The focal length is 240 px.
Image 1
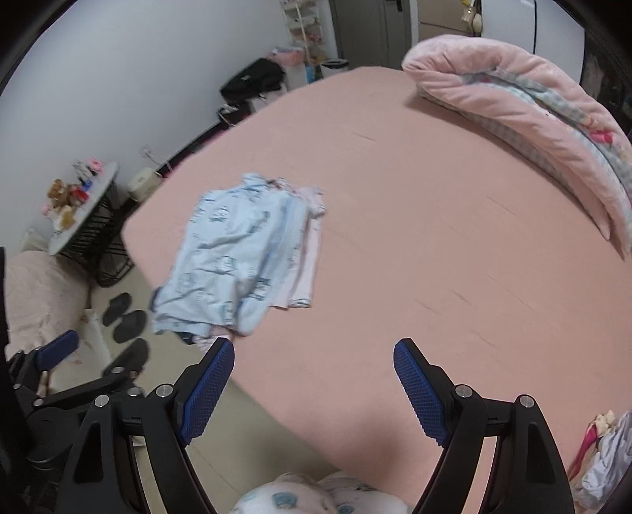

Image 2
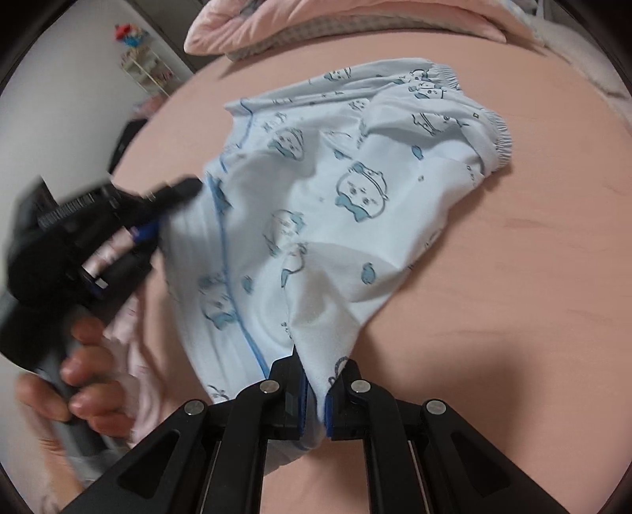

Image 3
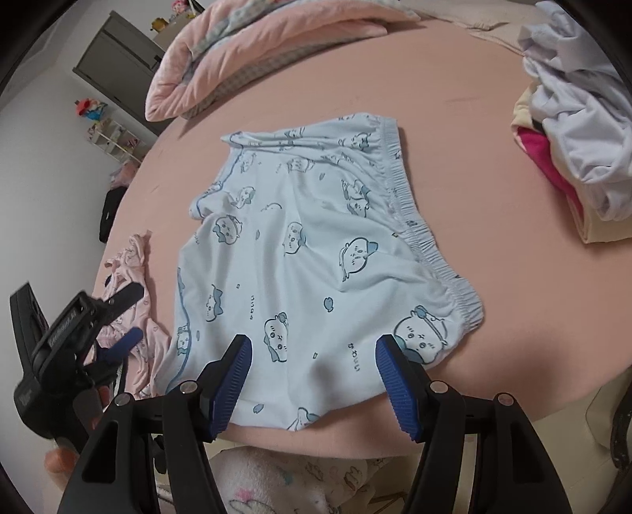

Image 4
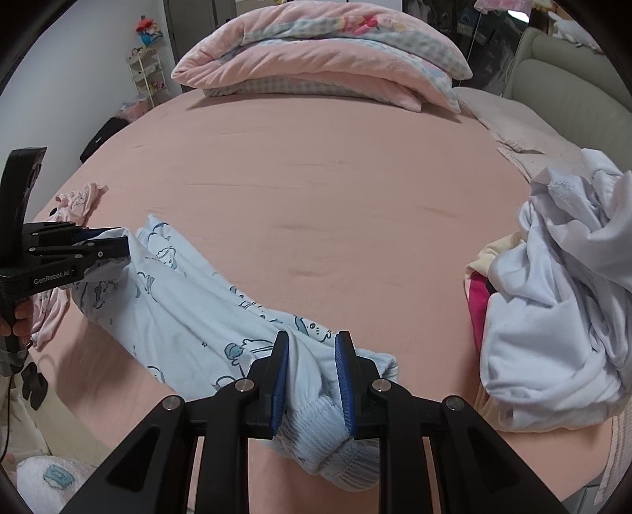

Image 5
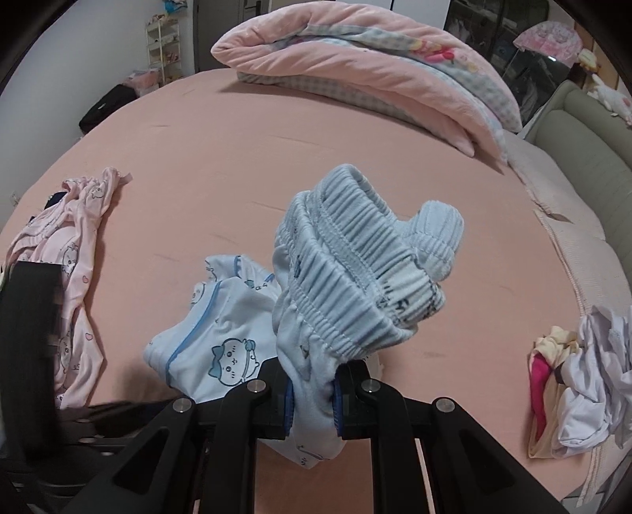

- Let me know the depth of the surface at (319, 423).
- Estimated at 9.1 cm.
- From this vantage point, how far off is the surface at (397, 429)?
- Its depth is about 5.6 cm.
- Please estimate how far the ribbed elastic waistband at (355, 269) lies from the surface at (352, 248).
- 0.7 cm
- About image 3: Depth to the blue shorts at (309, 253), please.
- Around 21.4 cm.
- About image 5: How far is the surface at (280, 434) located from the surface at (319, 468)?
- ~13.8 cm
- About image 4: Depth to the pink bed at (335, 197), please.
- 28.9 cm, roughly.
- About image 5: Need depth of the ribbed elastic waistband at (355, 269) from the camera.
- The depth is 7.9 cm.
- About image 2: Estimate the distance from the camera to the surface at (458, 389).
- Somewhere near 11.9 cm.
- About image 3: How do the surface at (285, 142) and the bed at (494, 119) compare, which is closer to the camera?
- It looks like the bed at (494, 119) is nearer.
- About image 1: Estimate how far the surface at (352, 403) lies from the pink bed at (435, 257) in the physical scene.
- Around 25.9 cm.
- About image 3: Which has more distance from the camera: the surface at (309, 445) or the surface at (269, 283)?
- I think the surface at (269, 283).
